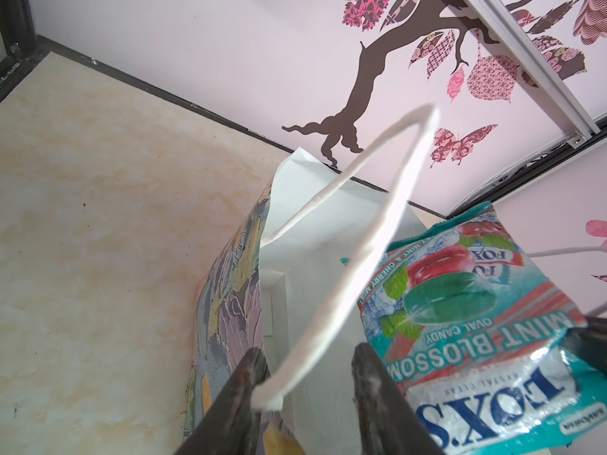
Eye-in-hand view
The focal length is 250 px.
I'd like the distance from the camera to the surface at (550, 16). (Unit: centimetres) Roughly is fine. It's roughly 46 centimetres from the lens.
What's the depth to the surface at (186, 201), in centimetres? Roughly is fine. Estimated at 41 centimetres.
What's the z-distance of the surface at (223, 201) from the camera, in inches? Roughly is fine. It's roughly 18 inches from the lens.
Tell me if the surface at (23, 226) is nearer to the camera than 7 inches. No
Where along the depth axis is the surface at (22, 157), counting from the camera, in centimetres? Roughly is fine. 32 centimetres.
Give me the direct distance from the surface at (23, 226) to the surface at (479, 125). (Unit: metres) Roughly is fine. Close to 0.91 metres.
